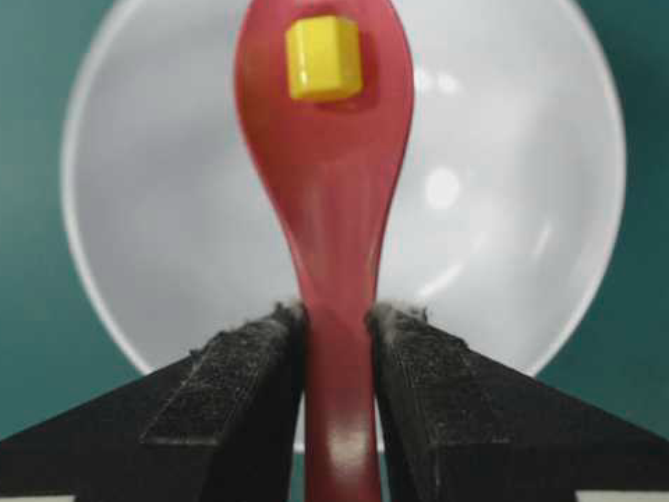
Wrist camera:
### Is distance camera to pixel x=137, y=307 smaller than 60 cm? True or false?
true

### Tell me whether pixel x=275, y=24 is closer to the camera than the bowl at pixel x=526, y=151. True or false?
true

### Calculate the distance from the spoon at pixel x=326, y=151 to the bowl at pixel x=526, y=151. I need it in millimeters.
129 mm

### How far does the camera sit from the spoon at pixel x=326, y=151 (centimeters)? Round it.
16 cm

